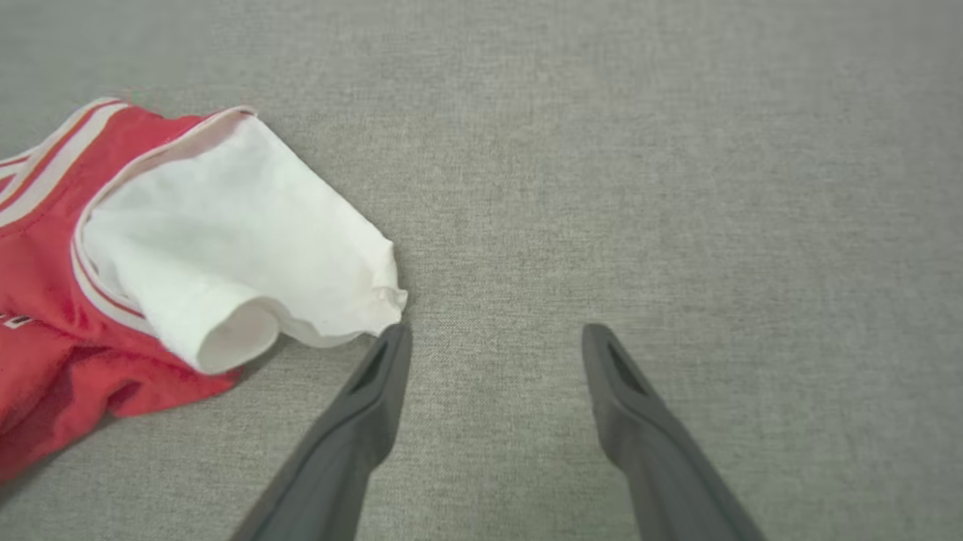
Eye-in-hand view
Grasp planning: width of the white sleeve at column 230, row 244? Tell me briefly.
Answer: I'd say 9.8 cm.
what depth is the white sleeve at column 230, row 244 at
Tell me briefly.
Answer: Estimated at 15.6 cm.
